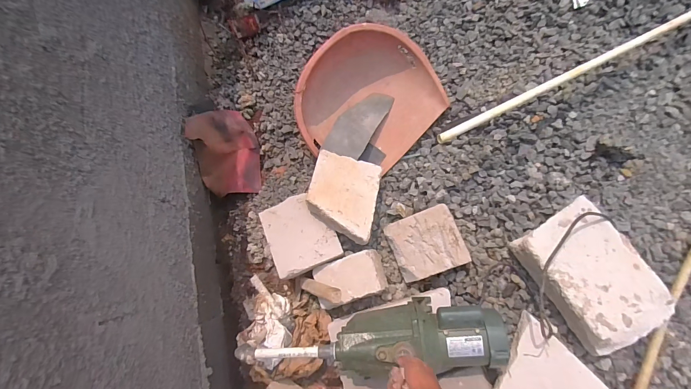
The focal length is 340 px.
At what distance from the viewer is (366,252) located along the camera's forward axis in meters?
0.93

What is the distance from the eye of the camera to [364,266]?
0.92 metres

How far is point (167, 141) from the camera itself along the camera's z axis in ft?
3.23

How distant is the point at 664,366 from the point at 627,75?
0.72 m

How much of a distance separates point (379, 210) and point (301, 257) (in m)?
0.27

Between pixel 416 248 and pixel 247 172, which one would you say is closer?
pixel 416 248

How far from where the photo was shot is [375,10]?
3.794 ft

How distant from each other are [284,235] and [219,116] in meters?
0.43

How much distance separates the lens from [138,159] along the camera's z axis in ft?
2.72

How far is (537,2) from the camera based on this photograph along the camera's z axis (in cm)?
96.4

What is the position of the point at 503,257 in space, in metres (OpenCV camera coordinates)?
(0.414, 0.164, 0.879)

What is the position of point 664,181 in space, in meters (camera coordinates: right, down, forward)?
(0.792, -0.031, 0.835)

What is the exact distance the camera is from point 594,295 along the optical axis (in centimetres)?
72.1

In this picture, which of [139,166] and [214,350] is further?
[214,350]

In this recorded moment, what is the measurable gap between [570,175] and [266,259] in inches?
34.64

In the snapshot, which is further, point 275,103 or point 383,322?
point 275,103

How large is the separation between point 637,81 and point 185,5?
4.955 ft

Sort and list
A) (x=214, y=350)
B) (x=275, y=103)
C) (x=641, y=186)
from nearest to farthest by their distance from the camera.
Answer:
(x=641, y=186), (x=214, y=350), (x=275, y=103)

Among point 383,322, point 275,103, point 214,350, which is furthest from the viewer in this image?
point 275,103

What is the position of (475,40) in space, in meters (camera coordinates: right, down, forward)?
(0.401, -0.474, 1.036)

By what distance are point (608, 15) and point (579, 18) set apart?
69mm

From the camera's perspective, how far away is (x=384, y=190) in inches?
41.23

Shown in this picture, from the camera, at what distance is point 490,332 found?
0.72m
